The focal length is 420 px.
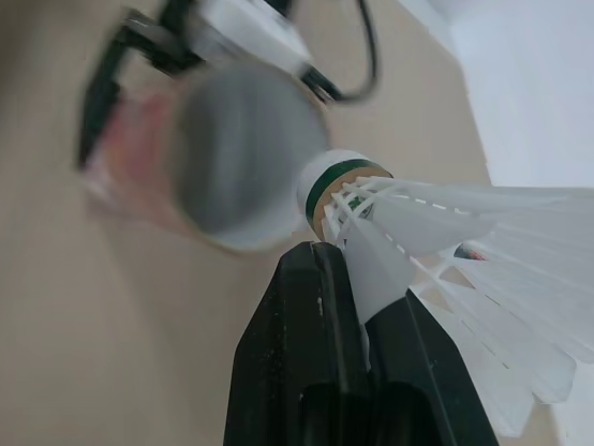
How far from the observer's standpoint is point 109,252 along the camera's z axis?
24.2cm

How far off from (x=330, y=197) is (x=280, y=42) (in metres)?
0.101

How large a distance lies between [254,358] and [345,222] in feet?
0.121

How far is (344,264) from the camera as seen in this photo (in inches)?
3.01

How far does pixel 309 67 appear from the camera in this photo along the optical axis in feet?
0.603

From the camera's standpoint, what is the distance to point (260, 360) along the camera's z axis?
0.062 meters

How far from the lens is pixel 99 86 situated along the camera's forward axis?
0.198 meters

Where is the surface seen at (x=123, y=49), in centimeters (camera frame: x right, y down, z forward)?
(-8.0, -8.0, 19.1)

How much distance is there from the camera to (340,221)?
91mm

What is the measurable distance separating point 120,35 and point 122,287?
0.135 m

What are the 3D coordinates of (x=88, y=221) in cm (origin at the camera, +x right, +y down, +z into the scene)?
(-12.0, -0.1, 23.9)

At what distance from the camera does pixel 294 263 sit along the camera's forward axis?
2.94 inches

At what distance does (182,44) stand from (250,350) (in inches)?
6.66

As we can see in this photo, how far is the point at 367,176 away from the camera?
10.7 centimetres

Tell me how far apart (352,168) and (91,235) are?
0.184 metres

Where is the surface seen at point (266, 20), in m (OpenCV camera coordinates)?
(-0.013, -0.088, 0.181)

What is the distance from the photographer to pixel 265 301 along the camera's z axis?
0.072m

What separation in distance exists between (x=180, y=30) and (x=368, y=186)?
137 mm
